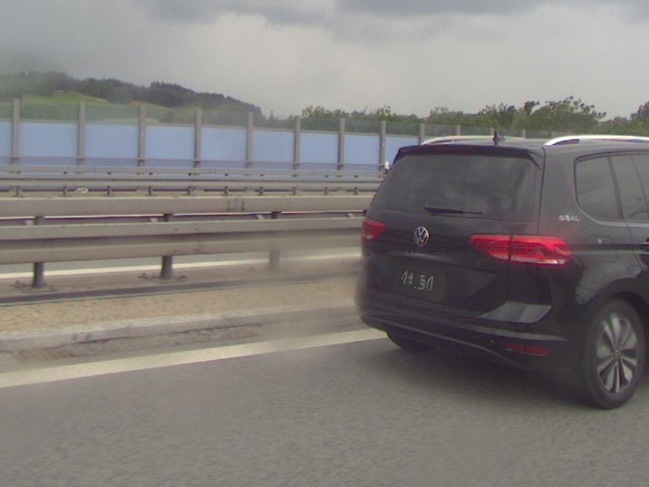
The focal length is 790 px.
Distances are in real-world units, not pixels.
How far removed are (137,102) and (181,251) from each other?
20.9 metres

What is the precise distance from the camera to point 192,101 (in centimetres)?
2441

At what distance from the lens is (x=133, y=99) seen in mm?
23087

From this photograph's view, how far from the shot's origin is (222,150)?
1006 inches

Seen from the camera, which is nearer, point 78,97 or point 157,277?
point 157,277

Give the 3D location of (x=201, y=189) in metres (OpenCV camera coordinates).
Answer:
(-3.76, -1.57, 23.57)

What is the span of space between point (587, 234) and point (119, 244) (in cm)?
297

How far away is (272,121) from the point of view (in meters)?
26.6

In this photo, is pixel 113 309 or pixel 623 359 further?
pixel 623 359

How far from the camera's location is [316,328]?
13.0 feet

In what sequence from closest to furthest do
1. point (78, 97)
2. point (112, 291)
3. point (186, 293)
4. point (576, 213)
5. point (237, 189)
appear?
point (186, 293) → point (112, 291) → point (576, 213) → point (78, 97) → point (237, 189)

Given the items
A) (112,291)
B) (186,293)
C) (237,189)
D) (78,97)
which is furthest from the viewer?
(237,189)

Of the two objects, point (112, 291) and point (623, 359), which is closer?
point (112, 291)

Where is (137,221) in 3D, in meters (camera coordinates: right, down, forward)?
(-0.83, -0.09, 3.41)

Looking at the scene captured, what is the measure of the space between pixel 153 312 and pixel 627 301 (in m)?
3.32

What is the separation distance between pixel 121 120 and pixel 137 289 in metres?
20.6

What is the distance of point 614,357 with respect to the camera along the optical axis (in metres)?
5.31

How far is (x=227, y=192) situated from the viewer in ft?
77.3

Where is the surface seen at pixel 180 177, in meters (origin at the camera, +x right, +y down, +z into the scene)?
(-4.30, -1.85, 22.89)

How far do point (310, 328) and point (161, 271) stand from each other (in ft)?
3.33

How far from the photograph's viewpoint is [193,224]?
10.9 feet

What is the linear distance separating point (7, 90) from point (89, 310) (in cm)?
1939

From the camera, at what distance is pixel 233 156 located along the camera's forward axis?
25.9 m
